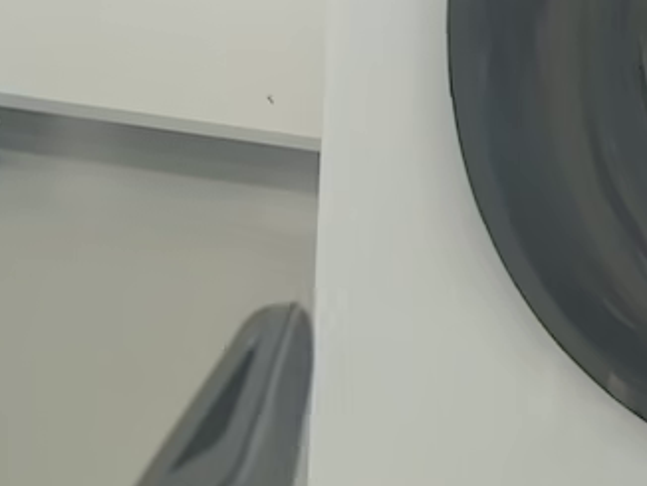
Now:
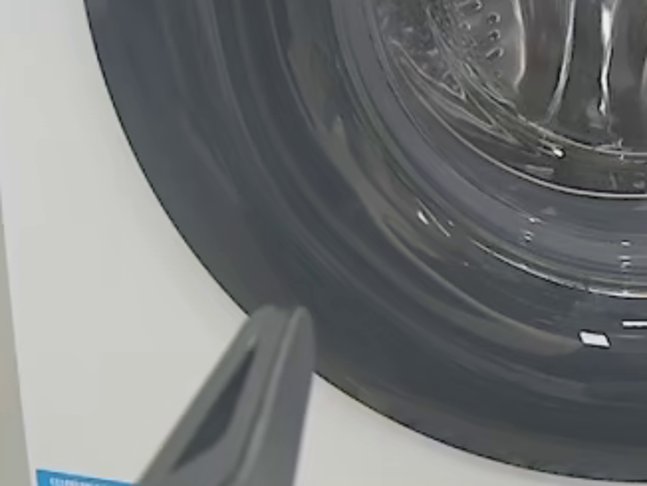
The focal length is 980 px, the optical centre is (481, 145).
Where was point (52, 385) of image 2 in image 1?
[348, 427]
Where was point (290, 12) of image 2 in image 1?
[645, 71]
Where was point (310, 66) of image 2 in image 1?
out of view
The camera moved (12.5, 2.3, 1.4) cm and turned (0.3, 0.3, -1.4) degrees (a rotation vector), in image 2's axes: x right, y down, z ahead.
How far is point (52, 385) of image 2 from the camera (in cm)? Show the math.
In image 1: (348, 427)
Lens distortion: small
With the camera's turn undone = (348, 427) rotated by (-0.3, -0.3, 1.4) degrees = (336, 429)
Shift in x = 336 - 52 = 284 px
Pixels from centre = 336 - 481 = -145 px
Depth = (focal length · move right - pixels from centre · move ahead) / shift = (980 · 12.5 - (-145) · 1.4) / 284 = (12250 - (-203)) / 284 = 12453 / 284 = 43.8 cm
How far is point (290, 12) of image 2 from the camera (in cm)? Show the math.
In image 1: (645, 71)
Lens distortion: small
With the camera's turn undone = (645, 71) rotated by (-0.3, -0.3, 1.4) degrees = (641, 80)
Shift in x = 641 - 290 = 351 px
Pixels from centre = 641 - 481 = 160 px
Depth = (focal length · move right - pixels from centre · move ahead) / shift = (980 · 12.5 - 160 · 1.4) / 351 = (12250 - 224) / 351 = 12026 / 351 = 34.3 cm
